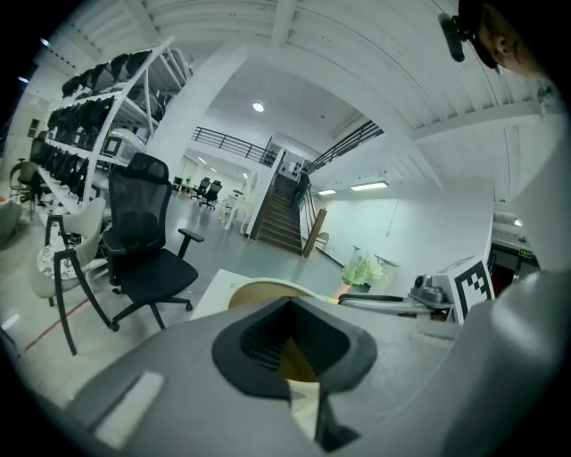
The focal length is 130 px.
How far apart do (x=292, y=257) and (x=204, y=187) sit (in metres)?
4.252

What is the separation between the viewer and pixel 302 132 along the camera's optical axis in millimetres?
4907

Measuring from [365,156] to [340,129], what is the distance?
3.752 metres

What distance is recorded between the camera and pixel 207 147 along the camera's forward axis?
14.970ft

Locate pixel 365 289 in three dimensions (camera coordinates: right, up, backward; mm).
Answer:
(1600, -1196, -2384)

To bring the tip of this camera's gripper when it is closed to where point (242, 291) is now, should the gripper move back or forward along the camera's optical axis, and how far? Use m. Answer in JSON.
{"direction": "forward", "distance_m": 0.066}

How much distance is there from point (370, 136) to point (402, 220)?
6.087 ft

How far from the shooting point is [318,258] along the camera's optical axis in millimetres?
3471

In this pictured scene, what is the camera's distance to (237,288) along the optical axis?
0.164m

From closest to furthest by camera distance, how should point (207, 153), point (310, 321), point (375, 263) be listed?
point (310, 321) → point (375, 263) → point (207, 153)

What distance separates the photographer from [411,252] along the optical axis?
6.189 ft

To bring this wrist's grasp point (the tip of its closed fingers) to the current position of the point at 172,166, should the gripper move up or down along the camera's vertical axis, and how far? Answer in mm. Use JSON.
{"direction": "up", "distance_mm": 606}

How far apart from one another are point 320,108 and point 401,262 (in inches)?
222.28

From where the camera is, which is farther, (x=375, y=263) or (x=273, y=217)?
(x=273, y=217)

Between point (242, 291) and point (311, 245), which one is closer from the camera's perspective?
point (242, 291)

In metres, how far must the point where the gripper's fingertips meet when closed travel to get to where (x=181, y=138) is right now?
1.426

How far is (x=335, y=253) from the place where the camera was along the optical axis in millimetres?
3706

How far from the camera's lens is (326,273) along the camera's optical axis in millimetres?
2623

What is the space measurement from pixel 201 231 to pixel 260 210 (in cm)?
122.8

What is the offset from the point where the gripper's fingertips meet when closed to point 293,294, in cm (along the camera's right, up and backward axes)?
(0.5, -6.2, -11.9)

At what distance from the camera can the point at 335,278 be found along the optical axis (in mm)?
2510

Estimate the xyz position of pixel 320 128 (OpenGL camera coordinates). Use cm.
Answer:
(144.8, 437.8, -481.3)

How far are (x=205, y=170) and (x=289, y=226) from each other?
428.0 cm

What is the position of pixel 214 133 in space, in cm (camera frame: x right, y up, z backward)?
(-307.1, 416.5, -459.4)

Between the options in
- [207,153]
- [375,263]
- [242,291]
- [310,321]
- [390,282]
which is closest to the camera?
[310,321]

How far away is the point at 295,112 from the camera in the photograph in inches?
177.59
